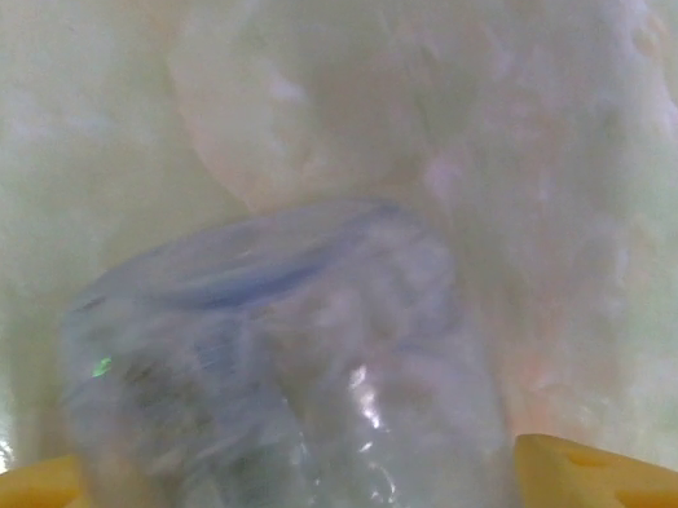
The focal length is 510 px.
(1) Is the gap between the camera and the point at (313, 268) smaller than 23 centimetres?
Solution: yes
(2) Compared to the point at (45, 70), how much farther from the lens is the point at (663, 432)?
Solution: 5.3 centimetres
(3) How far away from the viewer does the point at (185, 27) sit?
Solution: 8.6 centimetres
